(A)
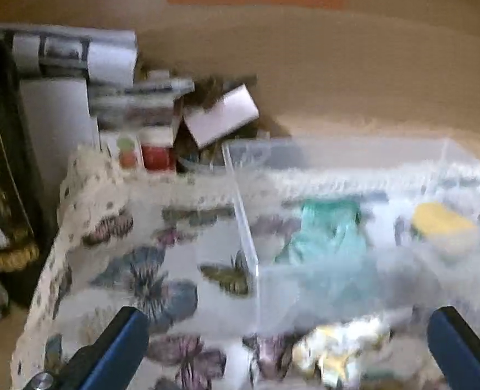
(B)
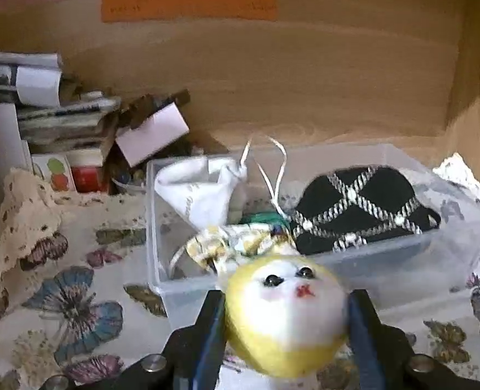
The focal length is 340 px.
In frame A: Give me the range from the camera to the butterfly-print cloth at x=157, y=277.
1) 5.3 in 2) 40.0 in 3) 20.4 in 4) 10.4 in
4

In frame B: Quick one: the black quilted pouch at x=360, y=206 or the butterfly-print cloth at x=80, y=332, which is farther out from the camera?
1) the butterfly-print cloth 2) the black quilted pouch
2

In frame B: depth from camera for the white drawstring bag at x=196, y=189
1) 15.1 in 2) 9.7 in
2

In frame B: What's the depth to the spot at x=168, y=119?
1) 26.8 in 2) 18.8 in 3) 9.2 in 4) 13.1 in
4

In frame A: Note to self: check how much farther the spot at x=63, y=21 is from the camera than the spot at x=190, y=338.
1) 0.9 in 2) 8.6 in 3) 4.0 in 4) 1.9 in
3

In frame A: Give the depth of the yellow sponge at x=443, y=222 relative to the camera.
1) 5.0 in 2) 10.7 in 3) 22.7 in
2

